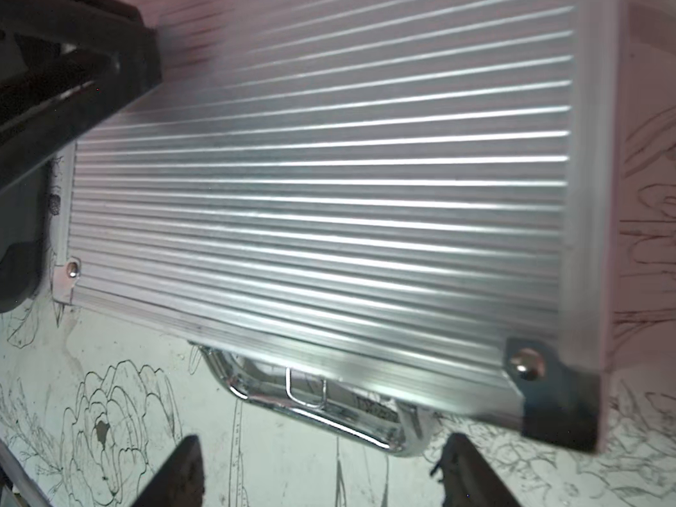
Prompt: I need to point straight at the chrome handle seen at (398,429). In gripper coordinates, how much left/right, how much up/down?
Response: 29 millimetres to the right; 59 millimetres down

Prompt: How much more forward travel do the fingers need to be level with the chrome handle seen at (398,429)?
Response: 55 millimetres

